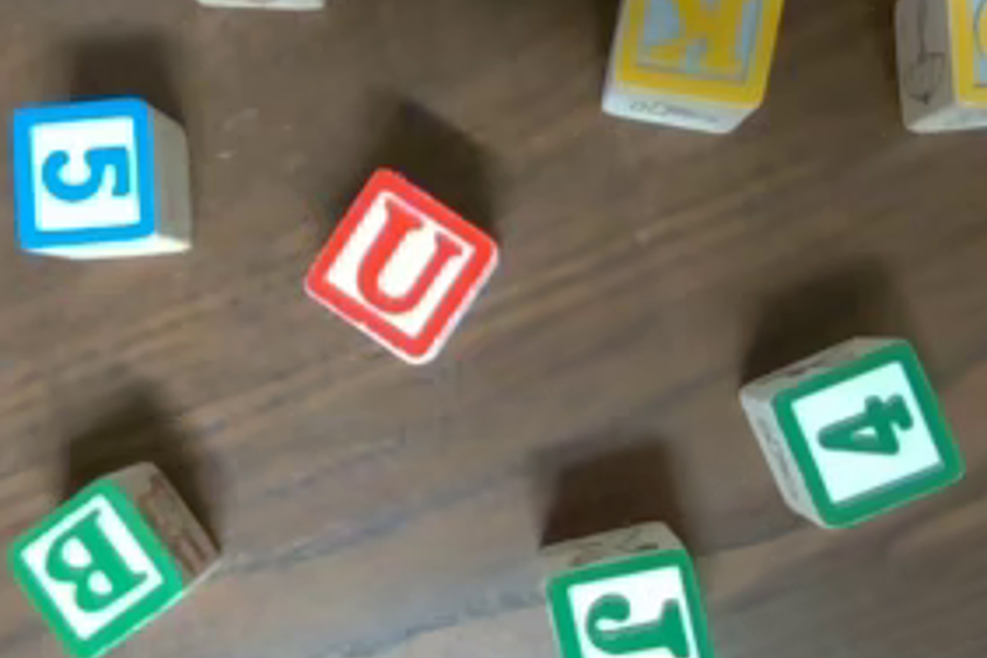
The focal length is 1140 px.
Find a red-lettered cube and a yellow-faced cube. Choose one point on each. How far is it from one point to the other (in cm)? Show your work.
Red-lettered cube: pixel (400, 271), depth ≈ 23.4 cm
Yellow-faced cube: pixel (698, 22), depth ≈ 22.7 cm
Offset in the image plane ≈ 7.7 cm
Depth offset = 23.4 - 22.7 = 0.7 cm
Distance = √(offset in the image plane² + depth offset²) = √(7.7² + 0.7²) = 7.7 cm
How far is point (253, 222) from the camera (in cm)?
26.7
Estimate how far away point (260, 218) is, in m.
0.267
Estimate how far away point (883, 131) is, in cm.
25.3
